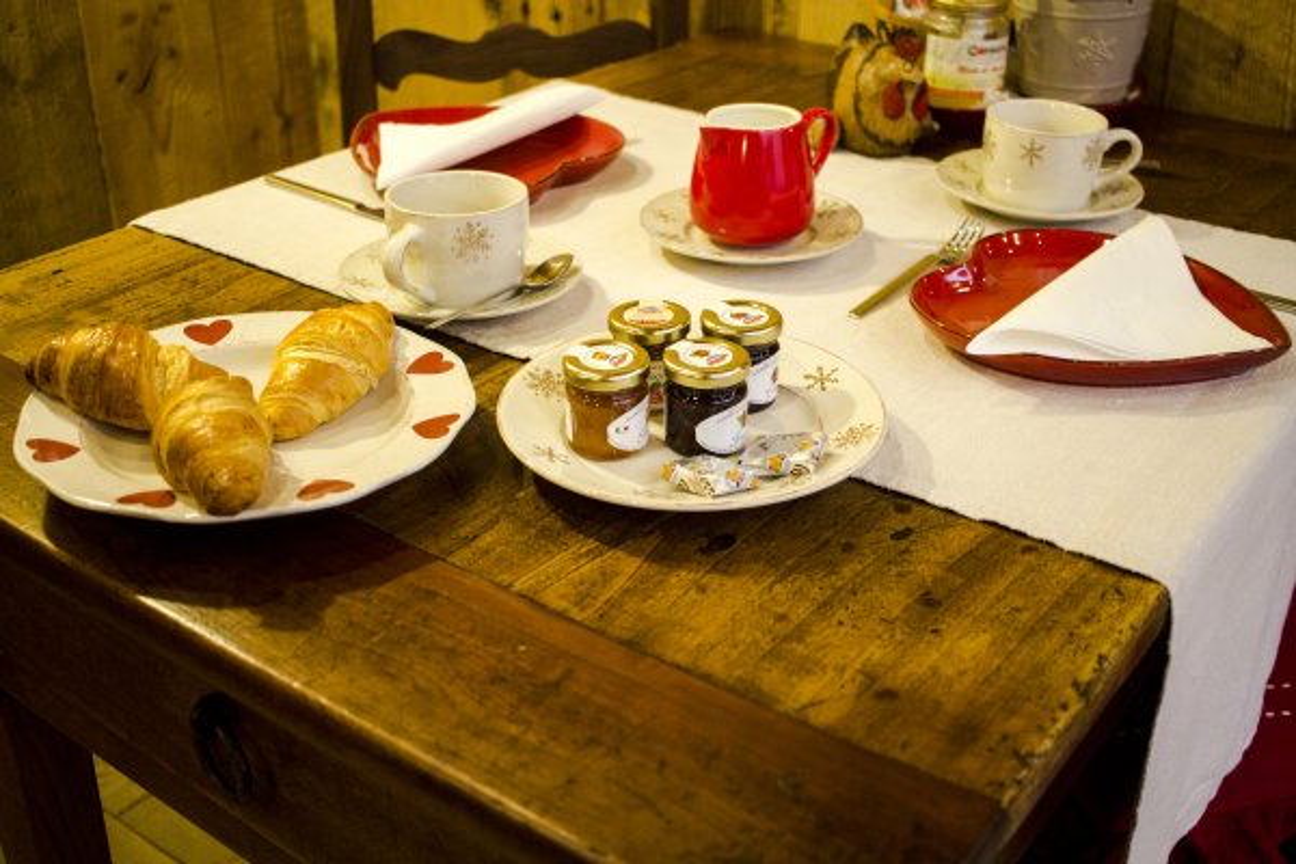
**Question:** Range to the white plate with red hearts near [294, 467]?
A) 0.7 m
B) 2.8 m
C) 1.8 m
D) 1.1 m
**Answer:** D)

**Question:** teleop here, will the croissant near [113, 372] fit between the pads at 0.1 m open?
A) No
B) Yes
**Answer:** B)

**Question:** please estimate depth for the croissant near [113, 372]
A) 0.6 m
B) 1.1 m
**Answer:** B)

**Question:** distance from camera to the white saucer near [417, 309]?
A) 2.4 m
B) 1.3 m
**Answer:** B)

